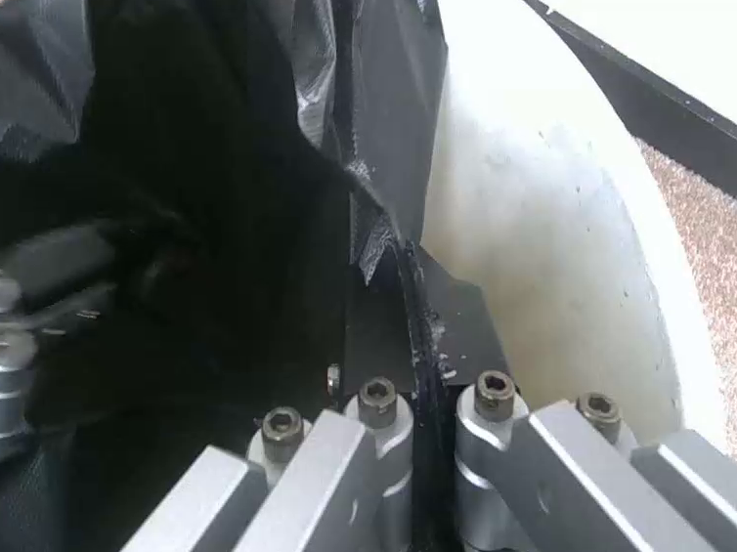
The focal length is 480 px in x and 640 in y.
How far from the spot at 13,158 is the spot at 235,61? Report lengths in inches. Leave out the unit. 2.8
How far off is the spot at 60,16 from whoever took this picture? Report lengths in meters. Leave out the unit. 0.137
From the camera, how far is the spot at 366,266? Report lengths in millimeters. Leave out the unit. 121
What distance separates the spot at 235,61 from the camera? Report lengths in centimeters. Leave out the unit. 16.1
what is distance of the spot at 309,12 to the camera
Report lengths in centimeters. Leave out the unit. 13.1
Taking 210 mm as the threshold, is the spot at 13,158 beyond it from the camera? No.
